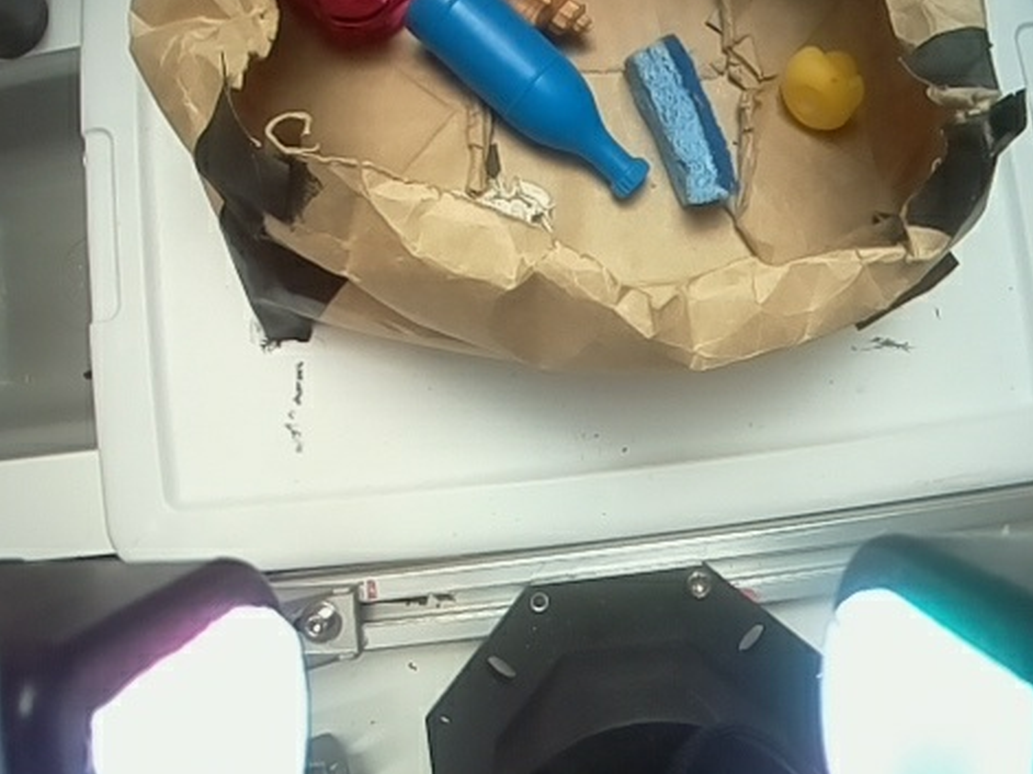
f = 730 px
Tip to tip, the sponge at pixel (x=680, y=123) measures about seven centimetres.
